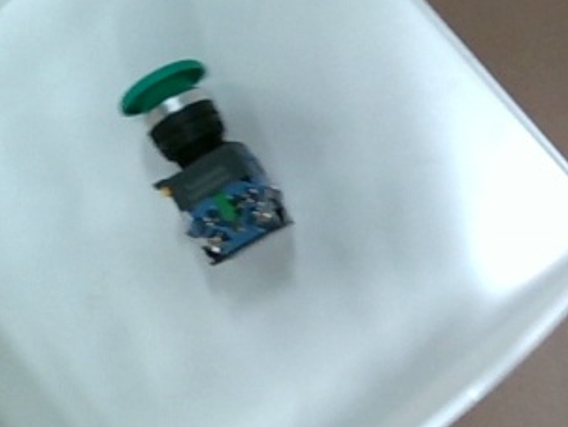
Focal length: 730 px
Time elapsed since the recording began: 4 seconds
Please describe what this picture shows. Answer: The picture shows a push-button switch with a green mushroom-shaped cap, a black body and a blue contact section, lying on a plain white surface with brown areas visible at the corners on the right.
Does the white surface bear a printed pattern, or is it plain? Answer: The white surface is plain, without any printed pattern.
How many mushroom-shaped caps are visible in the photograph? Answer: There is one mushroom-shaped cap visible.
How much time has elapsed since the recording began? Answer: Four seconds have elapsed since the recording began.
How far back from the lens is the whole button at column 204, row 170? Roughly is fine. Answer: 293 millimeters.
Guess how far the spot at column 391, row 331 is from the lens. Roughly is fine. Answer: 309 millimeters.
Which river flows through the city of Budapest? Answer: The Danube
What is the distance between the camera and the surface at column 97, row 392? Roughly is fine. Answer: 340 millimeters.
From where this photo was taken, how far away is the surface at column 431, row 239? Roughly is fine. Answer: 306 millimeters.
